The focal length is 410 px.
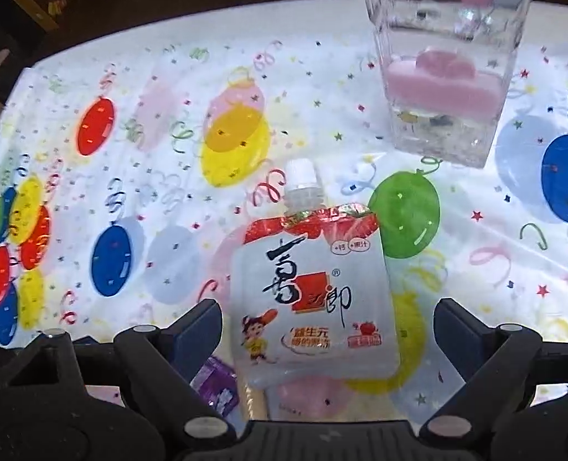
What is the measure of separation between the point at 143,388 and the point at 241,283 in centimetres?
11.2

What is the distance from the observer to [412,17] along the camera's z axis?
0.114 m

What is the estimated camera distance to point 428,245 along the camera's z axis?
7.49 inches

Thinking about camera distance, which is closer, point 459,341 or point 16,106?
point 459,341

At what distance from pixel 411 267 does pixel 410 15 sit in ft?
0.385

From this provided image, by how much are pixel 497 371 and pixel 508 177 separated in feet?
0.478

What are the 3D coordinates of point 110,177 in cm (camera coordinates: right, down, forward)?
(-12.0, -3.5, 26.6)

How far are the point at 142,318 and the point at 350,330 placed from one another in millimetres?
129

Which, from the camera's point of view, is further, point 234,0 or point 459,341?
point 234,0

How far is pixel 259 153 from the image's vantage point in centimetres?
23.3

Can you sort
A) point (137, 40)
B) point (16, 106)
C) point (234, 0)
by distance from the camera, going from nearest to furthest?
point (137, 40), point (16, 106), point (234, 0)

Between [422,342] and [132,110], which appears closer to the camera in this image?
[422,342]

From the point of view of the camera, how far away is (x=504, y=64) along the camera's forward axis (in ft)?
0.384

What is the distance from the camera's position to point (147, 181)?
0.254 meters

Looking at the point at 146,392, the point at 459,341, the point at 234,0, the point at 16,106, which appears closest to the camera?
the point at 146,392

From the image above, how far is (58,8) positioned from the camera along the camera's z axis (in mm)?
1643

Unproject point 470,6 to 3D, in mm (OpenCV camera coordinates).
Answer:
(52, -64, 97)

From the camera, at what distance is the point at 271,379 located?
0.171 metres

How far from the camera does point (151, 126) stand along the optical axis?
10.51 inches

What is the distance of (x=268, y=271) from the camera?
0.599ft

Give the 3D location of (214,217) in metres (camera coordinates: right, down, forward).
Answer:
(-0.039, -0.007, 0.231)

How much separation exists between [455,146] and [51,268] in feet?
0.889

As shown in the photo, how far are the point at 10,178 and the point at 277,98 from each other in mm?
255
